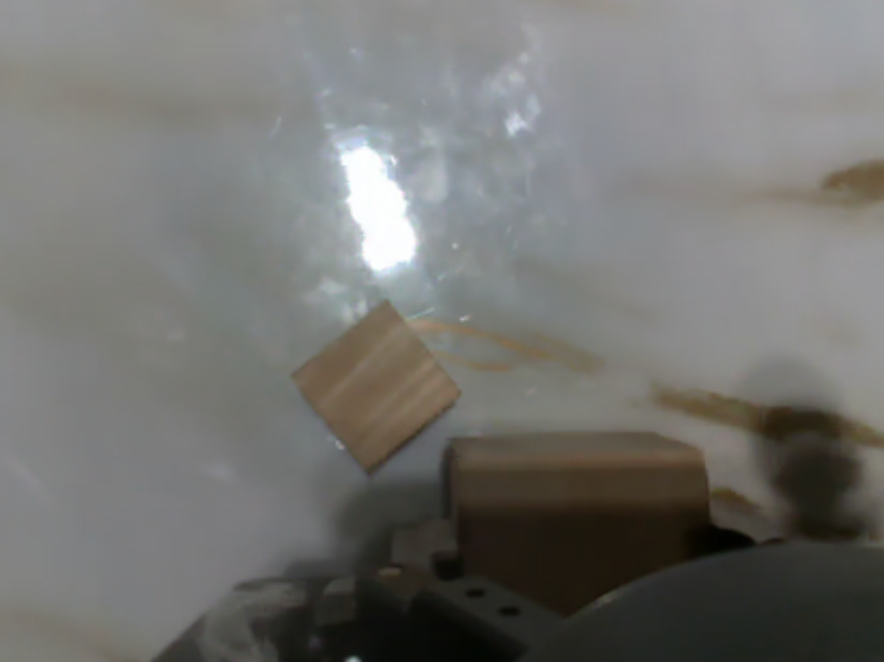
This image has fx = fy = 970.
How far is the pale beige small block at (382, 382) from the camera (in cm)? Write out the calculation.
Actual size ~ 2.9 cm
Opposite edges: (329, 425), (425, 348)
Apparent size = sqrt((425 - 329)**2 + (425 - 348)**2) = 123 px
Depth = focal length * actual size / apparent size = 970 * 2.9 / 123 = 22.9 cm
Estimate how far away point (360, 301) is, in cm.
26.1
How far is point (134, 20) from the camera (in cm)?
26.2
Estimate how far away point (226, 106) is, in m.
0.262
